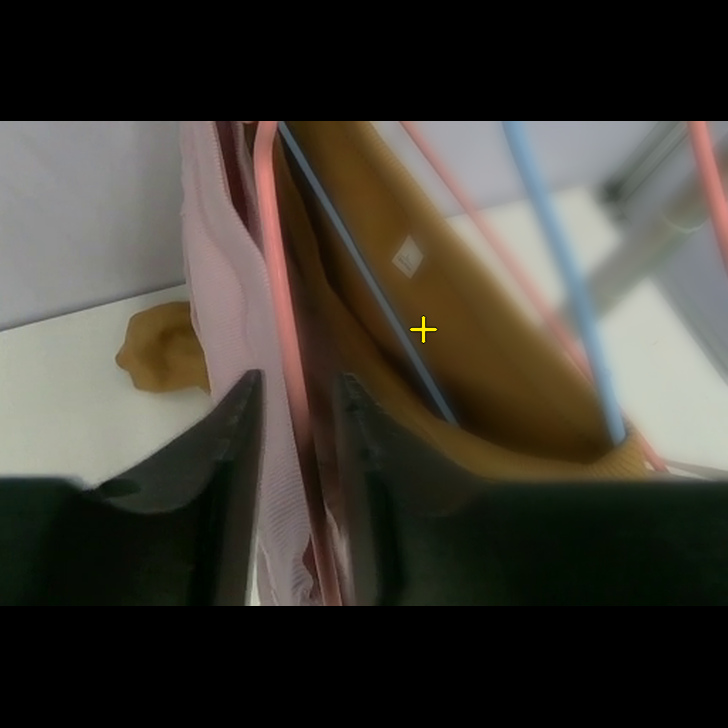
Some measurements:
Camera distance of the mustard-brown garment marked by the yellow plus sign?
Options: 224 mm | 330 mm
224 mm
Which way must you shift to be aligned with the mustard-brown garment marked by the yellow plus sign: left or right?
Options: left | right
right
